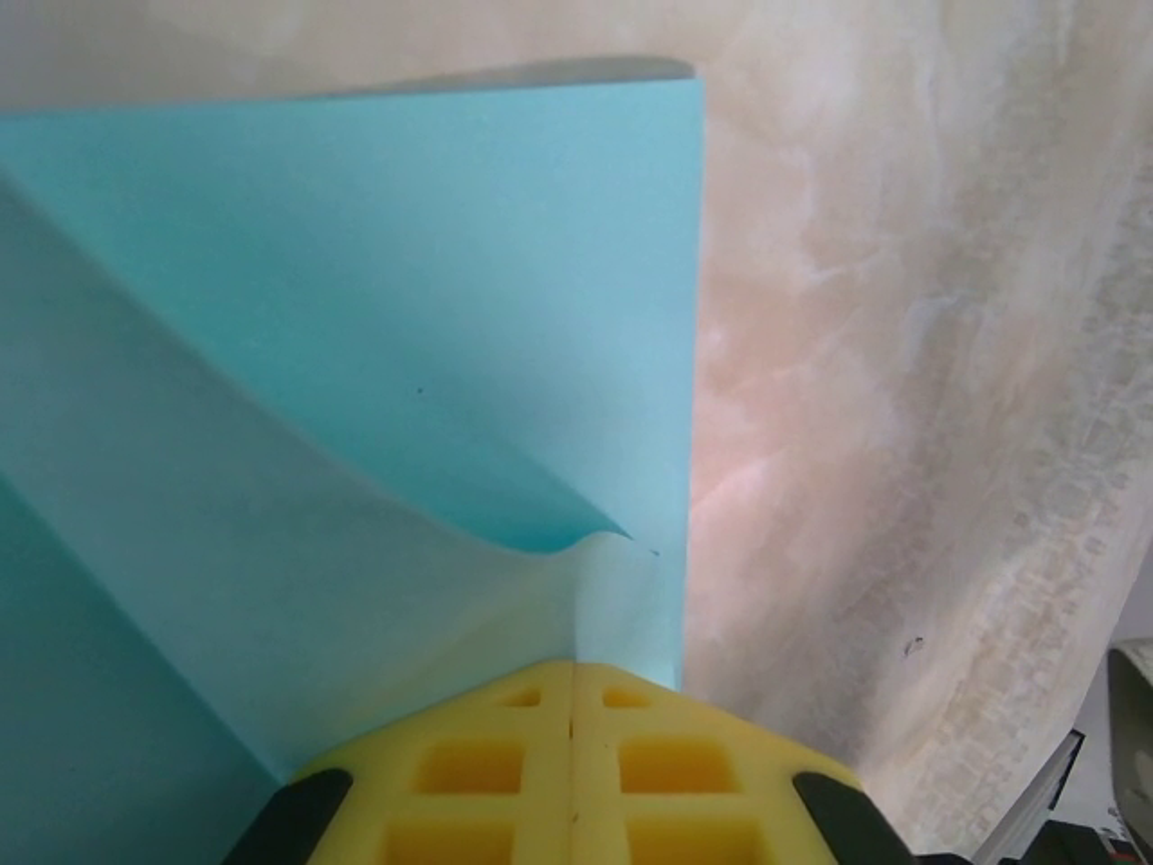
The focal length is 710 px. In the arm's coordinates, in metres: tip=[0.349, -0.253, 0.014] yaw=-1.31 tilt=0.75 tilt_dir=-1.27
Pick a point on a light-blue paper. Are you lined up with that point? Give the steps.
Light-blue paper: at (346, 355)
Where the gripper would land if it went straight down: (567, 694)
Offset right in the image ~ -0.023 m
Offset up in the image ~ 0.052 m
Image right, in the arm's axes = (cos(yaw), sin(yaw)) = (cos(-1.31), sin(-1.31)) = (0.258, -0.966)
Image up, in the arm's axes = (-sin(yaw), cos(yaw)) = (0.966, 0.258)
Move = offset right * image right + offset up * image up = -0.023 * (0.258, -0.966) + 0.052 * (0.966, 0.258) = (0.044, 0.036) m
Goal = tip + move = (0.349, -0.253) + (0.044, 0.036) = (0.393, -0.217) m
Distance to move = sqrt(0.044**2 + 0.036**2) = 0.057 m
Lined up (within 0.02 m)? 0.057 >= 0.02, so no
